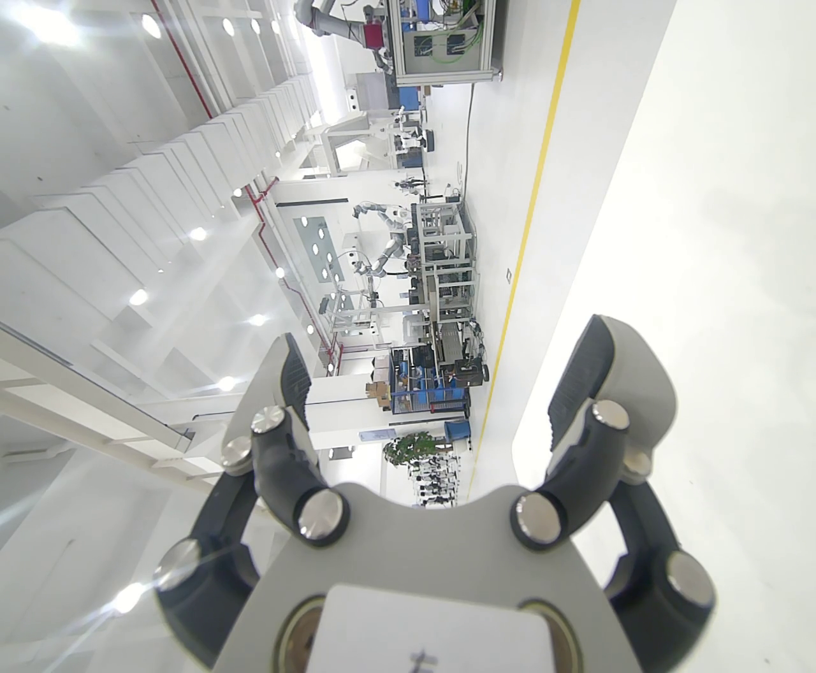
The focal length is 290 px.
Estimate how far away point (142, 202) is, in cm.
259.6
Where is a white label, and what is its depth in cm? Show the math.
Location: (435, 628)
Opposite edges: (317, 629), (549, 629)
Span in pixels = 549 - 317 = 232 px
Physical span ≈ 3.7 cm
Depth = focal length · physical span / span in pixels = 290 · 3.7 / 232 = 4.6 cm
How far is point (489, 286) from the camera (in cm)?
367.0
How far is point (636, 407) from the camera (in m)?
0.08
